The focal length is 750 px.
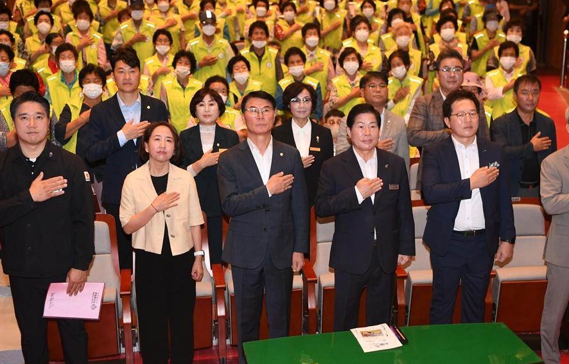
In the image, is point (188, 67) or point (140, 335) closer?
point (140, 335)

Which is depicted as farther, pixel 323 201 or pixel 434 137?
pixel 434 137

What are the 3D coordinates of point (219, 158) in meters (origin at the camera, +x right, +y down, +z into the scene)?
(-0.36, -0.13, 4.15)

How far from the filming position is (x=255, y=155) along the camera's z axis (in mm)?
4101

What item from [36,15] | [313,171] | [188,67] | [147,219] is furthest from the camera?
[36,15]

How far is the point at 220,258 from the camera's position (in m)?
4.97

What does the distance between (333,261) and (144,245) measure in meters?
1.03

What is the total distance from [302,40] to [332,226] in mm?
5130

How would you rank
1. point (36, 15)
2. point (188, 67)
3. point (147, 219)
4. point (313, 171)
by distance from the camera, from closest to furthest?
point (147, 219) < point (313, 171) < point (188, 67) < point (36, 15)

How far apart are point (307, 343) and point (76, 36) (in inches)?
257

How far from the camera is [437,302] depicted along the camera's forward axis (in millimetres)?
4290

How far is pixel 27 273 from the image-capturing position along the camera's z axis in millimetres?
3723

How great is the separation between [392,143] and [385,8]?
684 centimetres

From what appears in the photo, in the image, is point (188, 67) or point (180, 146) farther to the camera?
point (188, 67)

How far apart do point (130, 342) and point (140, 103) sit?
153cm

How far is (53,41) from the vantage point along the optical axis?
304 inches

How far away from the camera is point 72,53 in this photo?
6.21 m

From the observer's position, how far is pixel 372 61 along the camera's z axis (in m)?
8.08

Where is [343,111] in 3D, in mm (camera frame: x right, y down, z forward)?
(515, -619, 6624)

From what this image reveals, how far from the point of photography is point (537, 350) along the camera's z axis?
470cm

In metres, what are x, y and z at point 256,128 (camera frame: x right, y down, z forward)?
(-0.15, -0.28, 4.03)

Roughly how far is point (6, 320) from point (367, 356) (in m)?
2.47

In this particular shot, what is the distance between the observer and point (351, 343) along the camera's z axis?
367 cm
